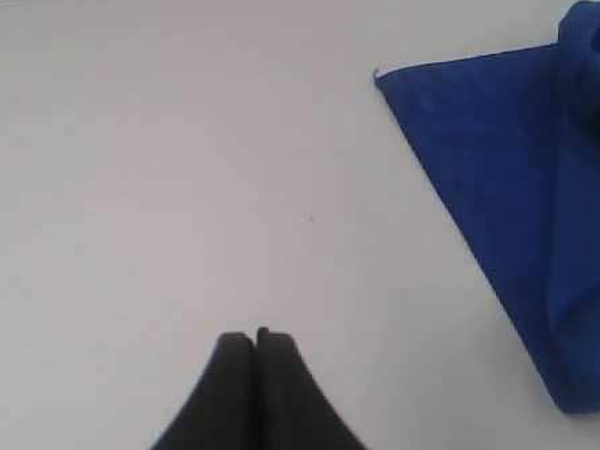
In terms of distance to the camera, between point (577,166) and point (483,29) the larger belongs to point (483,29).
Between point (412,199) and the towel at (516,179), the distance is three inches.
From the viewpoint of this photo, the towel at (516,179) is eighteen inches away.
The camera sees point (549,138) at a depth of nineteen inches.
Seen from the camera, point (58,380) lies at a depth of fourteen inches.
